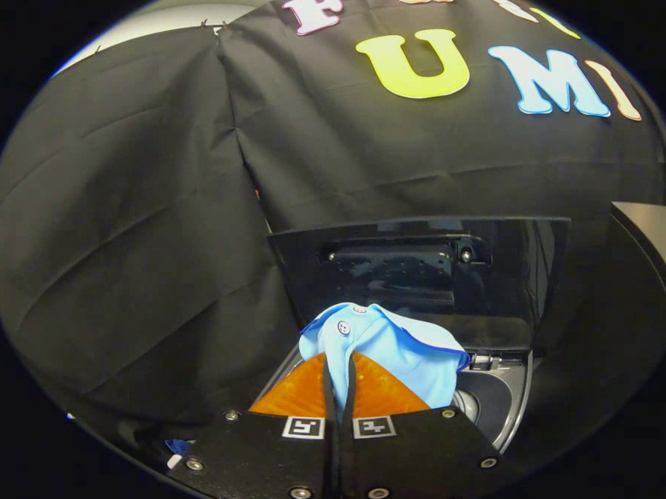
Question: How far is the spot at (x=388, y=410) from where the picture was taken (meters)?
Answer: It's roughly 0.074 meters from the lens.

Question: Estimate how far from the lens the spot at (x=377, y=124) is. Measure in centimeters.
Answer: 62.3 centimeters or so.

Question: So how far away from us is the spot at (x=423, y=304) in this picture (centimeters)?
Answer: Roughly 27.4 centimeters.

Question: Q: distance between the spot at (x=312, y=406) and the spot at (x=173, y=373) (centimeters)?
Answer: roughly 78.6 centimeters

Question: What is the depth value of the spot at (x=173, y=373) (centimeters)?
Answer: It's about 55.2 centimeters away.

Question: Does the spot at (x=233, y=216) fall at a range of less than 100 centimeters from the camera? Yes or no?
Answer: Yes.

